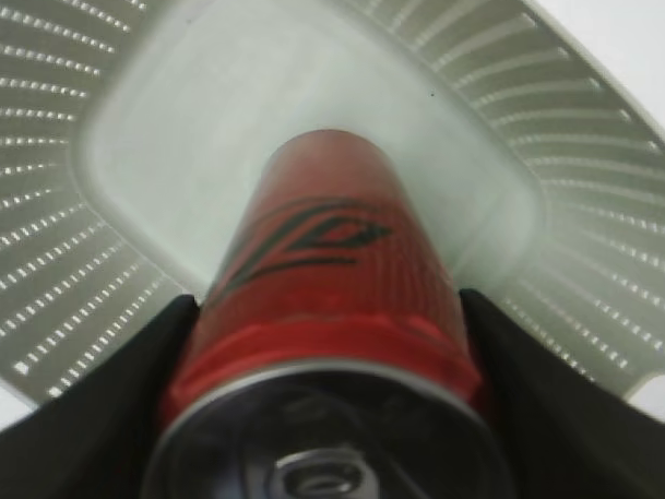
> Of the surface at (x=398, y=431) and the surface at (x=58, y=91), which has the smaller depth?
the surface at (x=398, y=431)
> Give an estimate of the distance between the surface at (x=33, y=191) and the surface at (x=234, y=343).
15.0 cm
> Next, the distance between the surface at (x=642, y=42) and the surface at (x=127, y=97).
20.0 cm
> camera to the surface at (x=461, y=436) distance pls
7.8 cm
